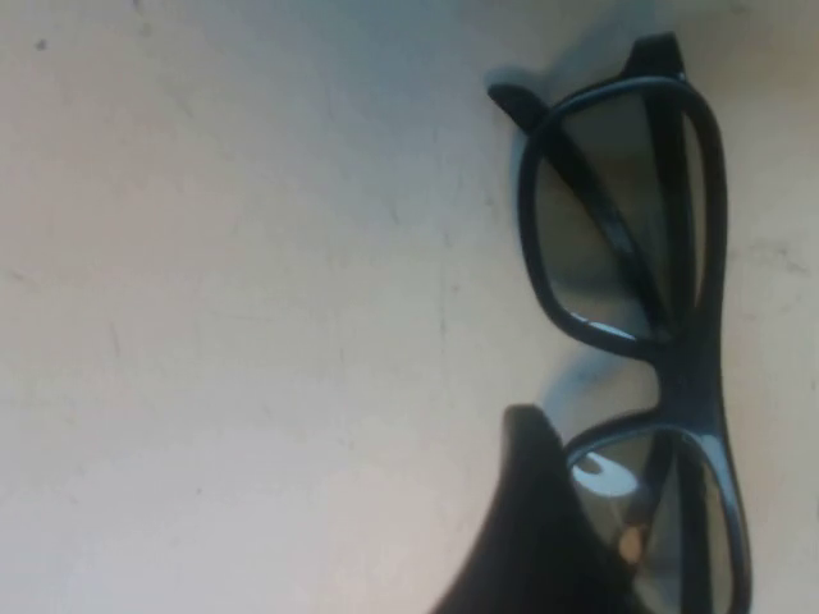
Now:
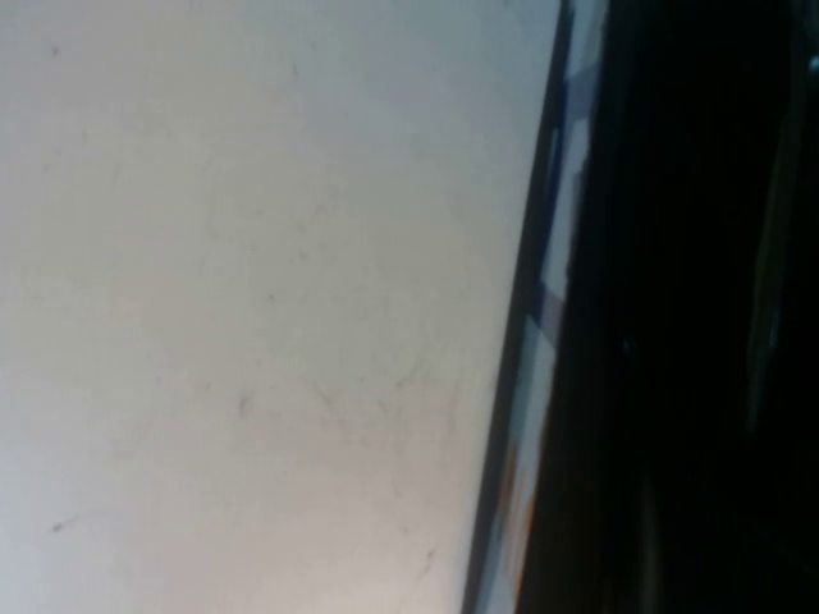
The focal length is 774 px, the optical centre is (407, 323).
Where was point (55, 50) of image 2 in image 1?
out of view
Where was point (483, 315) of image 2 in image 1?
out of view
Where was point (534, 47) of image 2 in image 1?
out of view
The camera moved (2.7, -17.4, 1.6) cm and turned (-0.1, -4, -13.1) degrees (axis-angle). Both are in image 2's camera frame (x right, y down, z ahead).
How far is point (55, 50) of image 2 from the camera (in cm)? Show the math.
In image 1: out of view, so can't triangulate
Estimated depth ~ 14.1 cm
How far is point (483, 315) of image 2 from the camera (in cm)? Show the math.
In image 1: out of view, so can't triangulate
Estimated depth ~ 14.7 cm
